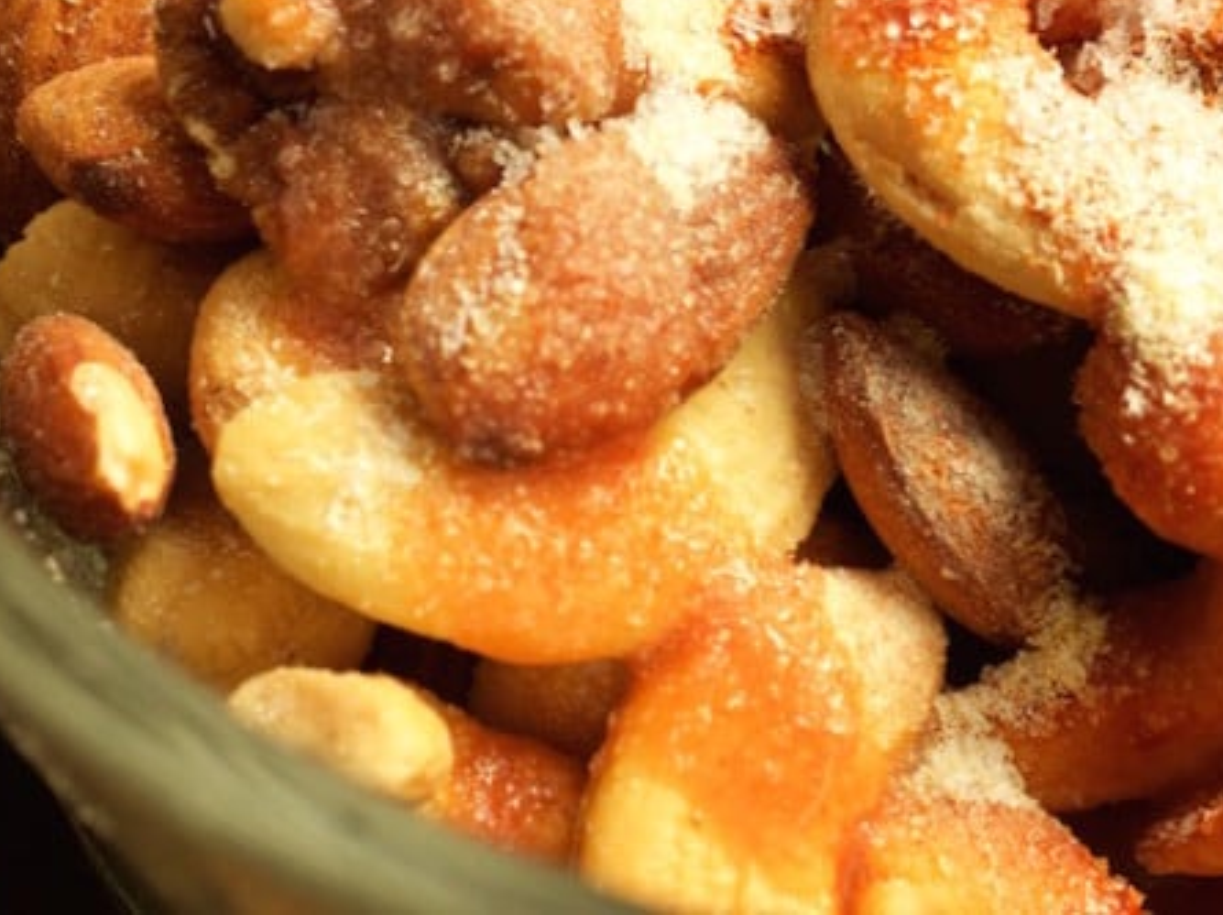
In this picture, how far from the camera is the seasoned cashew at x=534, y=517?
18.6 cm
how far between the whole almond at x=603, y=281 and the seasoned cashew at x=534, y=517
1.1 cm
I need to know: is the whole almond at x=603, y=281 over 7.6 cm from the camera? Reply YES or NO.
YES
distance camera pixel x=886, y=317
19.9 cm
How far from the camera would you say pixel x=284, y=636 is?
18.9 cm
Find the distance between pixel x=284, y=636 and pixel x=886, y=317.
3.1 cm
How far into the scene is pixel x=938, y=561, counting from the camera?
19.1 cm
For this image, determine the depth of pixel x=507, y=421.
18.4 cm
